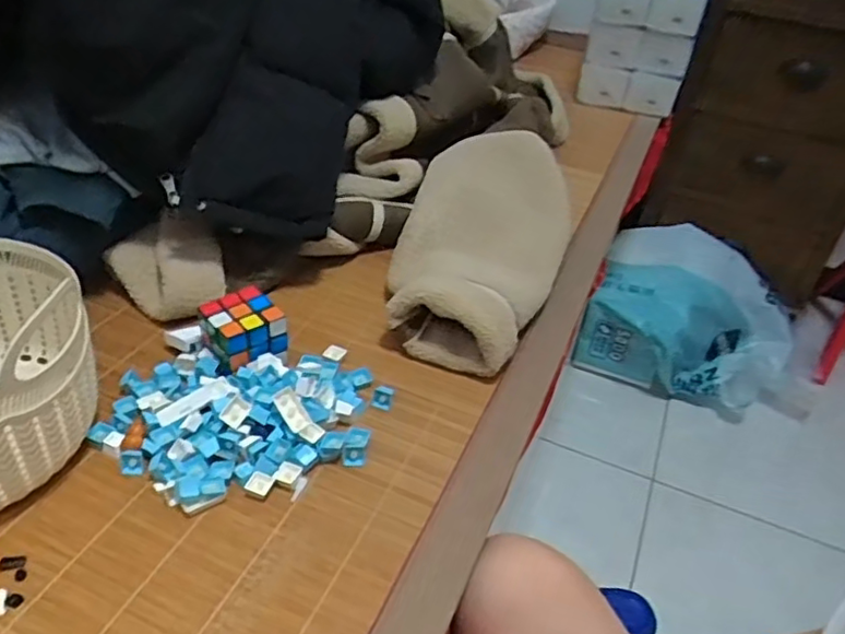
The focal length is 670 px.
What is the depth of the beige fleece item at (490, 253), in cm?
76.2
